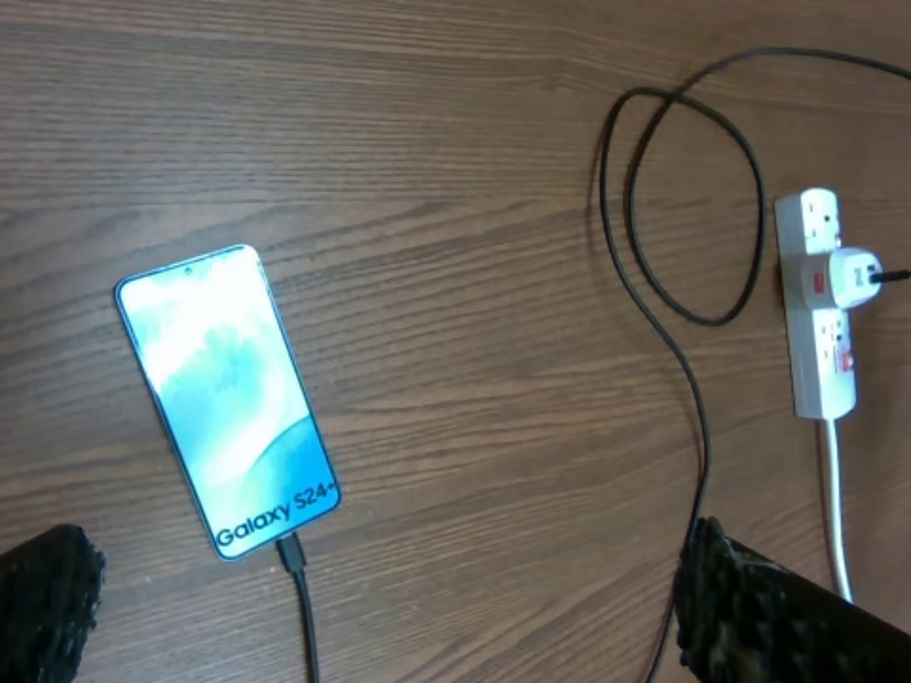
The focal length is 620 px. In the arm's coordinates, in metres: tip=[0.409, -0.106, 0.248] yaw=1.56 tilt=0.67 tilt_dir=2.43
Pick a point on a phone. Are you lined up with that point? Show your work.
Phone: at (198, 306)
Spot straight below the gripper: (173, 422)
Error right in the image ≈ 0.010 m
Error up in the image ≈ 0.059 m
Image right, in the arm's axes = (cos(yaw), sin(yaw)) = (cos(1.56), sin(1.56)) = (0.011, 1.000)
Image up, in the arm's axes = (-sin(yaw), cos(yaw)) = (-1.000, 0.011)
Move = error right × image right + error up × image up = 0.010 × (0.011, 1.000) + 0.059 × (-1.000, 0.011) = (-0.059, 0.011) m
Target = tip + move = (0.409, -0.106) + (-0.059, 0.011) = (0.350, -0.095) m
Distance to move = √((-0.059)² + 0.011²) = 0.060 m
Lined up (within 0.02 m)? 0.060 ≥ 0.02, so no
